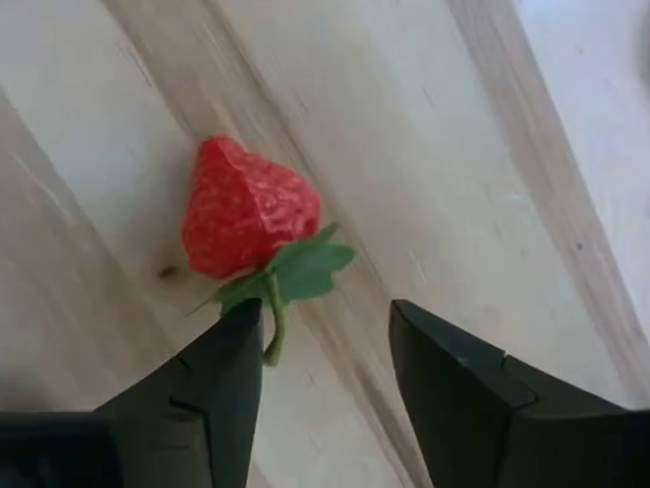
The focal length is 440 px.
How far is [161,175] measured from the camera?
0.360ft

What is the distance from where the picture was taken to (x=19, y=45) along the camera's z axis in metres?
0.098

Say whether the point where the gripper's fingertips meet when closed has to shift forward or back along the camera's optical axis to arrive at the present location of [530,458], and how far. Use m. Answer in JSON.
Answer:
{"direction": "back", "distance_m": 0.051}

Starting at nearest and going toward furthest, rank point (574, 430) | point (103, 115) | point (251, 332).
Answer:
1. point (574, 430)
2. point (251, 332)
3. point (103, 115)

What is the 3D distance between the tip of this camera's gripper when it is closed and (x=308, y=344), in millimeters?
20

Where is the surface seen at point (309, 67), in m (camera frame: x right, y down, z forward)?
(-0.004, -0.046, 0.116)

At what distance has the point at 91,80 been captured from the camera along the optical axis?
0.103 metres

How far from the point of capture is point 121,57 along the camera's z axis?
104 mm

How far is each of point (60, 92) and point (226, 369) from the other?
8.0 centimetres

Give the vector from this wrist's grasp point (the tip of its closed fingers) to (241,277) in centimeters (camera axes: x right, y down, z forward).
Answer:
(-2.4, -1.0, 0.1)

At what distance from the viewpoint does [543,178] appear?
13.8cm

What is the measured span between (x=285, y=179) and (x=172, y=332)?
0.050m

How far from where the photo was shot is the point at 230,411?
0.224 feet

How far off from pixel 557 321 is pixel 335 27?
0.369 ft

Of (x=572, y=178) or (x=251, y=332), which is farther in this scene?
(x=572, y=178)

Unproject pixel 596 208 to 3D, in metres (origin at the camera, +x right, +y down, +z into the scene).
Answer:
(0.085, -0.011, 0.145)

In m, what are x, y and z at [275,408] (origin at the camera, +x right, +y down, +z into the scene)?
(-0.014, 0.047, 0.126)

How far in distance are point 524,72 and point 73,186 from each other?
0.418 ft

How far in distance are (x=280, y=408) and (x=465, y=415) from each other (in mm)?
66

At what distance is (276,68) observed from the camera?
114 mm

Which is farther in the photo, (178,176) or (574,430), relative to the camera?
(178,176)

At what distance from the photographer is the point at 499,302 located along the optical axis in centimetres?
14.0

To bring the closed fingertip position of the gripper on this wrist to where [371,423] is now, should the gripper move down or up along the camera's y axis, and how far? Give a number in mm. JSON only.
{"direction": "down", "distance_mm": 35}

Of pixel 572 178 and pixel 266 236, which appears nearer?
pixel 266 236

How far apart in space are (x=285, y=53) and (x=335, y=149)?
0.091 ft

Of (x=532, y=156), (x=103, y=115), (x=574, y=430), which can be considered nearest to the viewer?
(x=574, y=430)

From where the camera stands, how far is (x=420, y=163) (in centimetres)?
12.7
